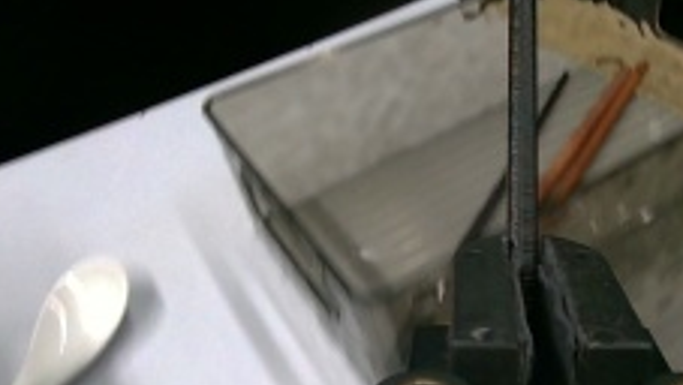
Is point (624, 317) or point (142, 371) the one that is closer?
point (624, 317)

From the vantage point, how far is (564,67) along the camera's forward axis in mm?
406

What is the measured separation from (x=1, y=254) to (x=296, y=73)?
19.0cm

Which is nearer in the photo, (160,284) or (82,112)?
(160,284)

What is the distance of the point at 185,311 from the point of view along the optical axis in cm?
32.2

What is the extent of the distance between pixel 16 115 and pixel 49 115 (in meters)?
0.030

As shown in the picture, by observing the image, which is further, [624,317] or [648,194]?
[648,194]

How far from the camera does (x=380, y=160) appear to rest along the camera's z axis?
376mm

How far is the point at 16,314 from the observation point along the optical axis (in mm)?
344

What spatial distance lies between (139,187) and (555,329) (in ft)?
1.166

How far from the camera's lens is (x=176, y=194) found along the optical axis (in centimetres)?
39.5

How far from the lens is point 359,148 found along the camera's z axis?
36.6 cm

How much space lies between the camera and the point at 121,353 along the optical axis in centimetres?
31.1

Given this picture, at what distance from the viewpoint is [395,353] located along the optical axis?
220 mm

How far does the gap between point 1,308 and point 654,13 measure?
0.387 m

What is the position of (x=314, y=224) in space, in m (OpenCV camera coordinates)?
(-0.013, 0.017, 0.351)

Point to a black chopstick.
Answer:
[522, 61]

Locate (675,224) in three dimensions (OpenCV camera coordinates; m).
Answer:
(0.120, 0.011, 0.218)
